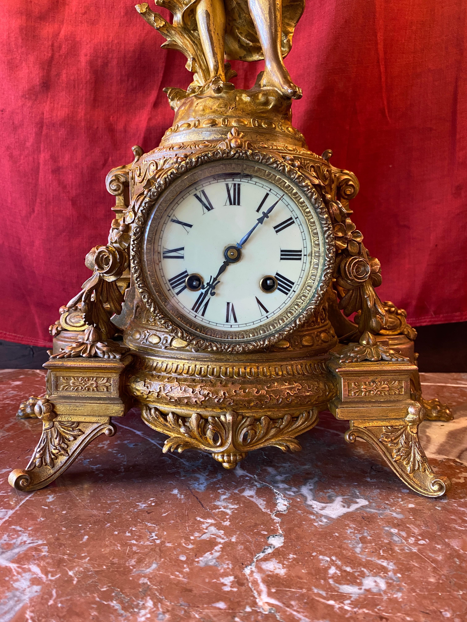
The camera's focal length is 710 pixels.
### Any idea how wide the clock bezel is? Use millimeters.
114

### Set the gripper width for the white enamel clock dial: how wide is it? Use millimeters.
91

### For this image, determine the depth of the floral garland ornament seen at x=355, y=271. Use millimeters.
411

